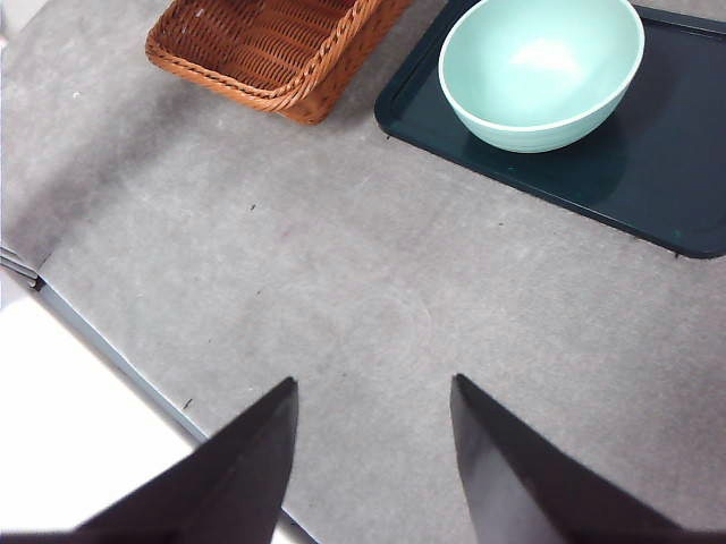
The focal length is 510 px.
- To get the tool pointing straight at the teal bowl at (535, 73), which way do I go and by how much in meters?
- Right: 0.117 metres and up: 0.071 metres.
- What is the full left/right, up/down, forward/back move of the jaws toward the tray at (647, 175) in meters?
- Right: 0.171 metres, up: 0.012 metres and forward: 0.216 metres.
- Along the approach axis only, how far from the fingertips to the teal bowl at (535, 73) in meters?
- About 0.290 metres.
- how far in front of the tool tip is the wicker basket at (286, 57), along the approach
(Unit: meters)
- About 0.392 metres.
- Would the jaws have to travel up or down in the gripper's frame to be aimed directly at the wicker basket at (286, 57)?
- Up.
